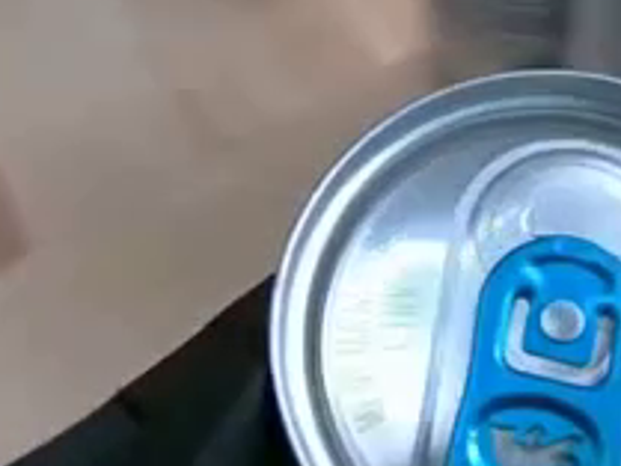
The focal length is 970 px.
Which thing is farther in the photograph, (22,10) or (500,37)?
(22,10)

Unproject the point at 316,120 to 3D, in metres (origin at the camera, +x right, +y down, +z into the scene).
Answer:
(0.003, -0.034, 0.288)

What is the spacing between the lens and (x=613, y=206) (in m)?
0.090

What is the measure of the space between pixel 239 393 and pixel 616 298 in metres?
0.034

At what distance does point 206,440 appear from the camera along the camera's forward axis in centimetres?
7.1

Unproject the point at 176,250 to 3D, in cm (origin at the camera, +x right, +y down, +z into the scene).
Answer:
(-3.5, 0.4, 27.5)

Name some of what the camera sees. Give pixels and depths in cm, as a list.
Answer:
- blue-tabbed can [551,354]: 8.4 cm

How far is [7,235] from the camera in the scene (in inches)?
13.21

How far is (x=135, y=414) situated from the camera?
2.95 inches

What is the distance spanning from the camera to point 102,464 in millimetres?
68

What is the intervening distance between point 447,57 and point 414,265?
17.5 centimetres

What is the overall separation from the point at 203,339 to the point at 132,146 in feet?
0.865

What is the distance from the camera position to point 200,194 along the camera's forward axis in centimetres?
28.2

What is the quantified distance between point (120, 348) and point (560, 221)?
7.55 inches

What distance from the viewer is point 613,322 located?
85 millimetres

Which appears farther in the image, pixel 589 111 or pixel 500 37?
pixel 500 37

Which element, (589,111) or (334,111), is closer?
(589,111)

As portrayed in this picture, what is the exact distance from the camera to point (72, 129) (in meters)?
0.351
